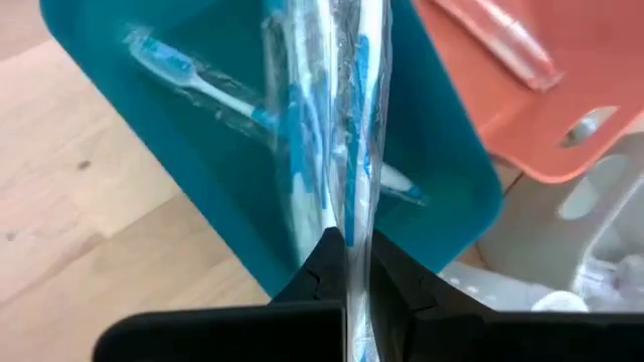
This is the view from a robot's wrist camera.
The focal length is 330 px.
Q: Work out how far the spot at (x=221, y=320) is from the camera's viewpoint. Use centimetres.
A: 3.6
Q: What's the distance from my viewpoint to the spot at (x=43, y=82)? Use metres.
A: 0.155
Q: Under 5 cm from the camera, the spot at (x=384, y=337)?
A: No.
